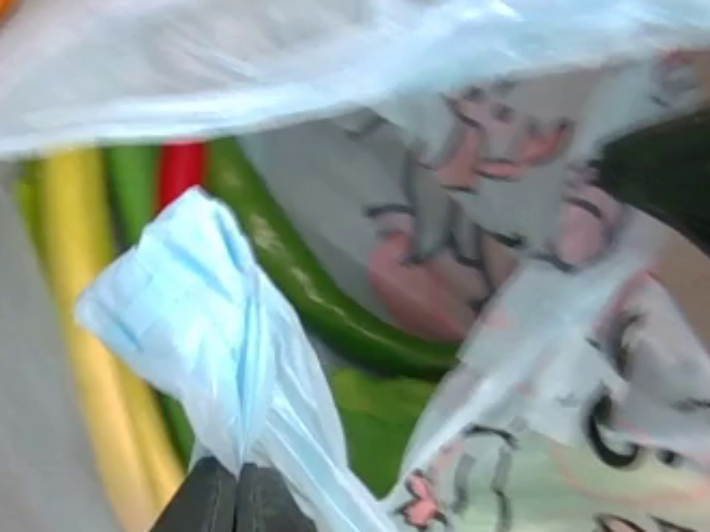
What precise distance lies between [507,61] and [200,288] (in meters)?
0.065

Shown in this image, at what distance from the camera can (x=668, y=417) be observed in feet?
0.995

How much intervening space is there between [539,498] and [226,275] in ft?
0.558

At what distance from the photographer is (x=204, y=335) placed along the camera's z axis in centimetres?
13.8

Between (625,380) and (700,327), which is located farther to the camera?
(700,327)

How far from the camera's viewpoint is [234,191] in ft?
1.184

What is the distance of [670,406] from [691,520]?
3.7cm

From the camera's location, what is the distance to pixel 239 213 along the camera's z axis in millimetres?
359

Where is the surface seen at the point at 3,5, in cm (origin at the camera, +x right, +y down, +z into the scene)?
(-14.0, -10.3, 36.5)

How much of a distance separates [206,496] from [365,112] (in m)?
0.301

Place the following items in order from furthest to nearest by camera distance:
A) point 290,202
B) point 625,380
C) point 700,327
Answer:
point 700,327, point 290,202, point 625,380

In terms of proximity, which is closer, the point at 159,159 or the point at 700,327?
the point at 159,159

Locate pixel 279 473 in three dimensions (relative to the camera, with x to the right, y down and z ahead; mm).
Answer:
(-11, 31, 136)

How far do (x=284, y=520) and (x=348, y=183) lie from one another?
0.944 ft

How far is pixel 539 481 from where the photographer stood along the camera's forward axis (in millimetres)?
283

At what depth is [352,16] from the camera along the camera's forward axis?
0.527 feet

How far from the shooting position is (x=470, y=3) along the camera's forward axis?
0.516ft

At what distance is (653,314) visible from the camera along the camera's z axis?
0.316 m

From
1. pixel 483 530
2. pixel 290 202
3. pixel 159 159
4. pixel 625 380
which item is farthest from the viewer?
pixel 290 202

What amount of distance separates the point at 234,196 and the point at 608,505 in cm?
17.5

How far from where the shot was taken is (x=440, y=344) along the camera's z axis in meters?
0.374

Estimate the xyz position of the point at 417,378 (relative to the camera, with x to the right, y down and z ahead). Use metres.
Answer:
(0.023, 0.045, 0.368)
